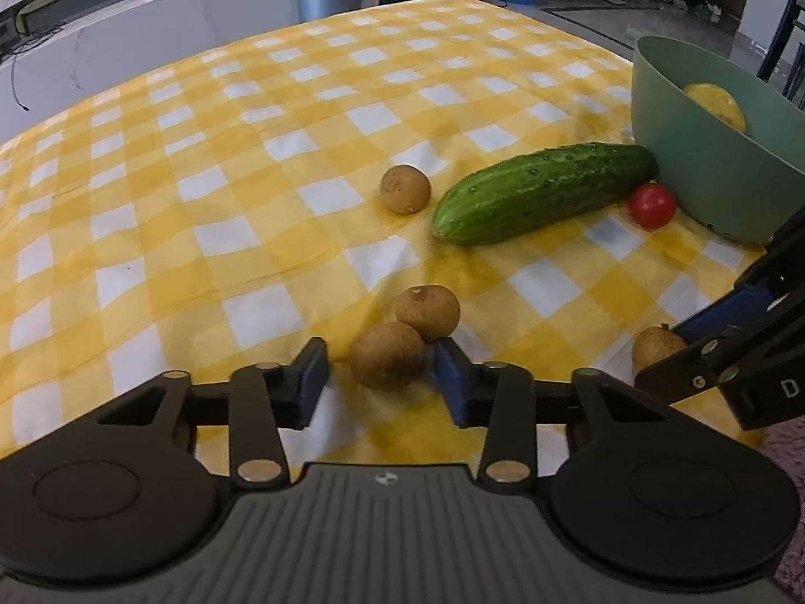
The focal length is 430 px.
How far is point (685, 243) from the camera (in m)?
0.211
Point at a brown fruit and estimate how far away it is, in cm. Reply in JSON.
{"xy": [388, 354], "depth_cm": 14.4}
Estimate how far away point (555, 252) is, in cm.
20.6
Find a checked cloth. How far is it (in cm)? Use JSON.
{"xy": [213, 186], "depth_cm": 23.9}
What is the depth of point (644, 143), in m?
0.237
